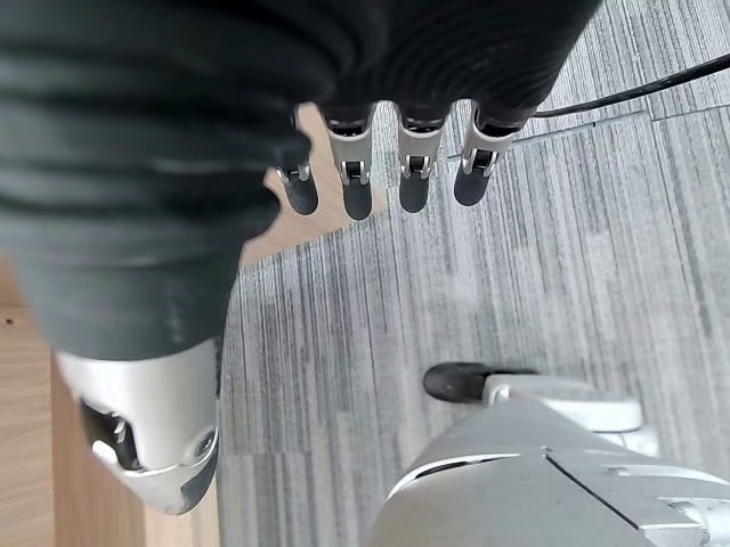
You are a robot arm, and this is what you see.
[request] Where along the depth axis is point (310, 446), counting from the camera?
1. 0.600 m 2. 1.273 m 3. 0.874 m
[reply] 1
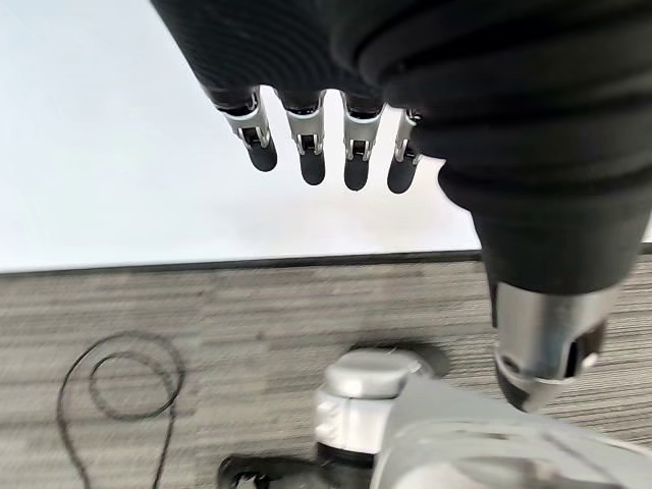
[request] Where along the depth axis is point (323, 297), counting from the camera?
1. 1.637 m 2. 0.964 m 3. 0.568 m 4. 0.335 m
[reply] 3
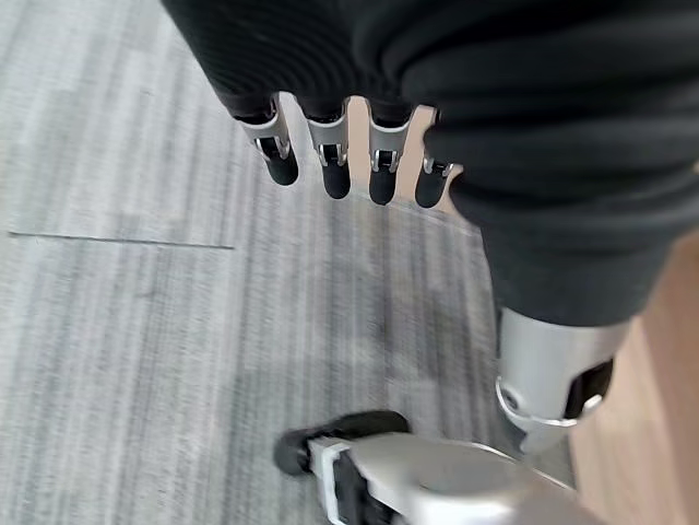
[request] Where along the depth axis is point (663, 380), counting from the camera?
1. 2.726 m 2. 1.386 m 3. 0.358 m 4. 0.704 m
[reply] 3
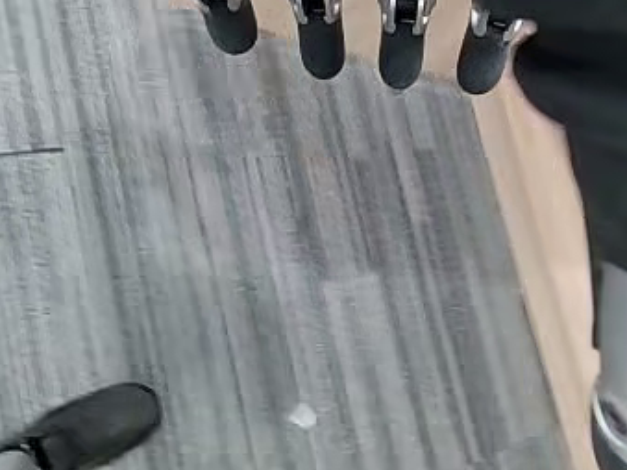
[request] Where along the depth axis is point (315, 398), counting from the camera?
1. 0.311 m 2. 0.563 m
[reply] 2
